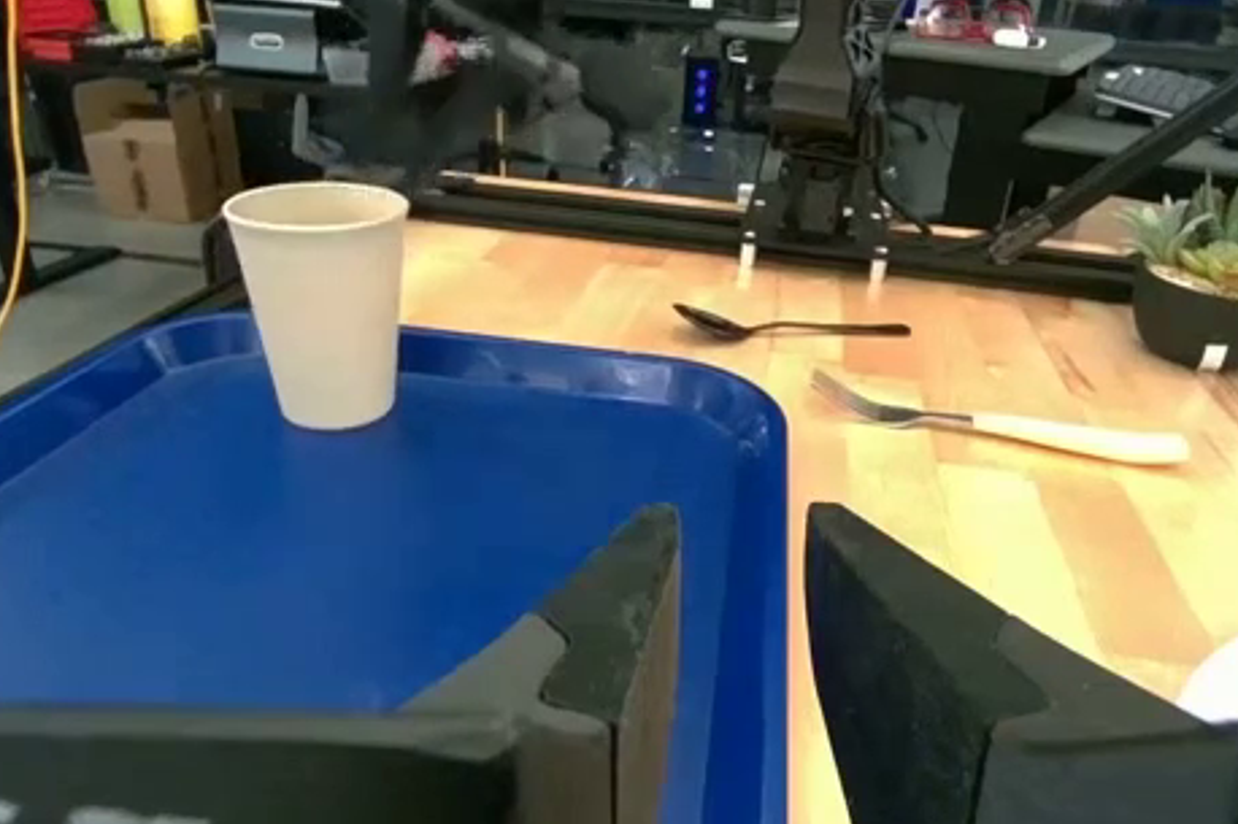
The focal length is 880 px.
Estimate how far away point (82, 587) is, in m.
0.336
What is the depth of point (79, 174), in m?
3.673
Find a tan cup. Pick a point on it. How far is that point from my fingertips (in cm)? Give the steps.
Where the fingertips would meet: at (740, 544), depth ≈ 11.0 cm
Tan cup: at (323, 303), depth ≈ 41.5 cm
Forward = object depth - fingertip depth = 41.5 - 11.0 = 30.5 cm
Right of the fingertips ≈ -17.0 cm
Down from the fingertips ≈ -6.0 cm
Straight-line distance = sqrt(forward^2 + right^2 + down^2) = sqrt(30.5^2 + (-17.0)^2 + (-6.0)^2) = 35.4 cm
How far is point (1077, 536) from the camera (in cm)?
43.3
